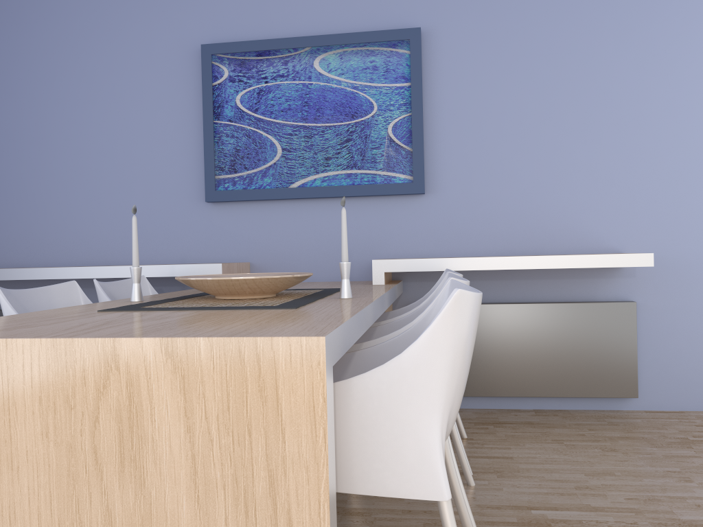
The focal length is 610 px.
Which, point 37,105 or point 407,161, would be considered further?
point 37,105

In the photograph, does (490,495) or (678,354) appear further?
(678,354)

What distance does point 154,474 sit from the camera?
1149mm

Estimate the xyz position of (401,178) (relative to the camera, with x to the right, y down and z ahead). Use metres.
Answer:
(0.27, -0.46, 3.34)

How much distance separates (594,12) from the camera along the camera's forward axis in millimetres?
3244

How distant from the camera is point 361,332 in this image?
5.24 feet

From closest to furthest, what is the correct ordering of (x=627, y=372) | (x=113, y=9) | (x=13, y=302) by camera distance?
(x=13, y=302) → (x=627, y=372) → (x=113, y=9)

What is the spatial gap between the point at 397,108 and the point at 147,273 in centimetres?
159

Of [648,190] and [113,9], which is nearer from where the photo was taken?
[648,190]

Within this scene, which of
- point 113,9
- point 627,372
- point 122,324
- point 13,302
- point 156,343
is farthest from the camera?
point 113,9

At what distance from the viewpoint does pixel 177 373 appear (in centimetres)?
114

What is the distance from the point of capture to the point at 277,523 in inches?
43.9

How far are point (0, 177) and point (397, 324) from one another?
2.87 metres

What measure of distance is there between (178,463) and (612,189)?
2.82 metres

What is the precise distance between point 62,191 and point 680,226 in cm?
352

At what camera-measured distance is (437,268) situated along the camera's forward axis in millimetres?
2928

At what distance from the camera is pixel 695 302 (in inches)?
126

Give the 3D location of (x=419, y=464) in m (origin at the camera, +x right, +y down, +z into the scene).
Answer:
(0.14, 0.41, 1.23)

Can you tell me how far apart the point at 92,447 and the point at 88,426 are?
1.6 inches

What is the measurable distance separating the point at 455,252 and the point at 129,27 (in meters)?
2.34

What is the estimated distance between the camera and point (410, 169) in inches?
131

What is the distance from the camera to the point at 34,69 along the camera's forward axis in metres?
3.71

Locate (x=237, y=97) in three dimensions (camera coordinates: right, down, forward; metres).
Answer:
(-0.65, -0.95, 3.46)
